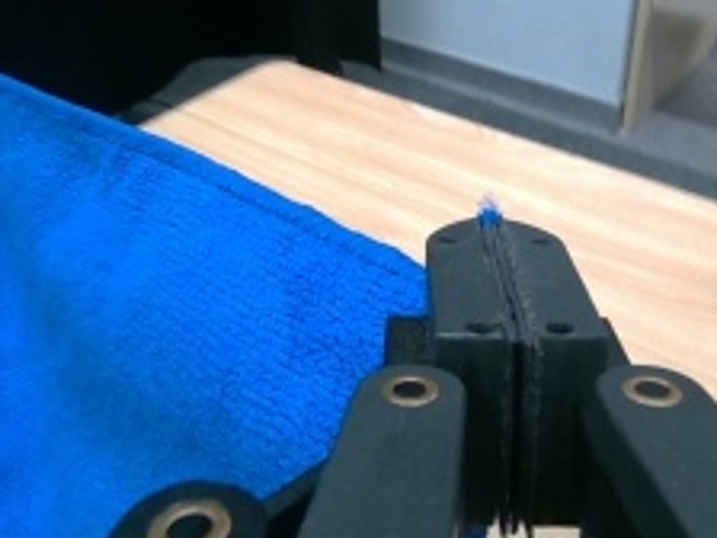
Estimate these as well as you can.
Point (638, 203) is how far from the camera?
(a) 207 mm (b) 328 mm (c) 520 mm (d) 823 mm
c
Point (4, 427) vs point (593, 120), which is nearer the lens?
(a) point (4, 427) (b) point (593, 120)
a
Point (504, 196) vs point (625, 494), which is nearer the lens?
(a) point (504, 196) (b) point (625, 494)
b
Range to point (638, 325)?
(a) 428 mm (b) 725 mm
a
